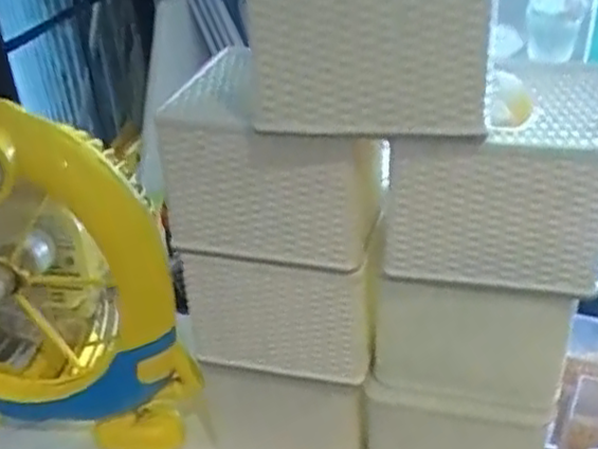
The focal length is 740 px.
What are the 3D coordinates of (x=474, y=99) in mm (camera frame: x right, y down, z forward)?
(85, -60, 355)

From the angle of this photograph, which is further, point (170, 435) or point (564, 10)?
point (564, 10)

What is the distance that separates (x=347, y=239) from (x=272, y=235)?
0.045 metres

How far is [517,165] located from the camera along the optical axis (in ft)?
1.213

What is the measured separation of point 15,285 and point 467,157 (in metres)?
0.333

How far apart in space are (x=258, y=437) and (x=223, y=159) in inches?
9.05

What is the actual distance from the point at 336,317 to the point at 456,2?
0.690 feet

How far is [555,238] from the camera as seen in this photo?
38.9 cm

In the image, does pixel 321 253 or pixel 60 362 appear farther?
pixel 60 362

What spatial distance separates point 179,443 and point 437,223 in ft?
0.969

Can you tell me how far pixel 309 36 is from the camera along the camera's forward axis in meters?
0.334

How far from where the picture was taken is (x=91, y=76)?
1655 mm

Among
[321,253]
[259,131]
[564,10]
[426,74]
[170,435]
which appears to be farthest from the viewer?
[564,10]

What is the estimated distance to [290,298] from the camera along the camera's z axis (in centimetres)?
45.4

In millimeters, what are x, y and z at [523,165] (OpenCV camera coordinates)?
(112, -29, 368)

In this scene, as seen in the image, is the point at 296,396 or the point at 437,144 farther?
the point at 296,396

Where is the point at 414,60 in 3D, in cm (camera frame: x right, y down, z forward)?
(5.4, -7.6, 34.2)

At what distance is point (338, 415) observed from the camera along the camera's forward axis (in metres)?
0.513

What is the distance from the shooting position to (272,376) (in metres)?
0.503

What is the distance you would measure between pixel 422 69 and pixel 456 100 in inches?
0.94

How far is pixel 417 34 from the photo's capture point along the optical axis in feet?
1.100

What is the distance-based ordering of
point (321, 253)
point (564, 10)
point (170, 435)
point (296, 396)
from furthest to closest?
point (564, 10)
point (170, 435)
point (296, 396)
point (321, 253)

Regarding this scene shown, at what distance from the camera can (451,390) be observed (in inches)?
18.89
